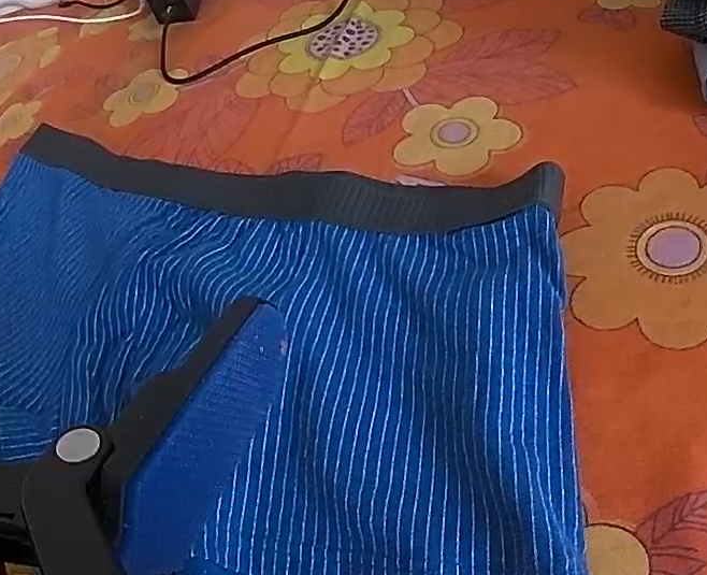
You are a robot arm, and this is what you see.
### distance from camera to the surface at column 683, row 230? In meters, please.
Somewhere near 0.268 m.

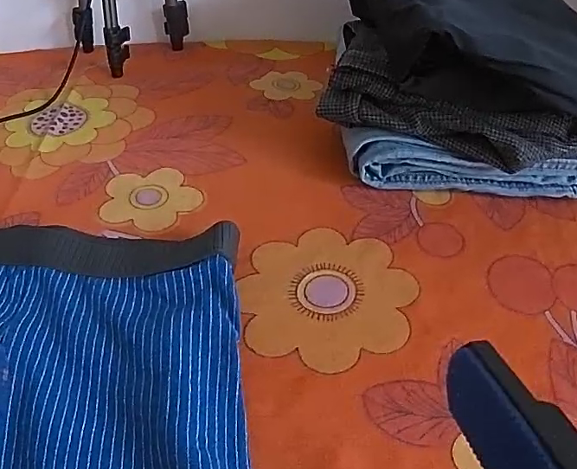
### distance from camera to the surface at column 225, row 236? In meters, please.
Somewhere near 0.292 m.

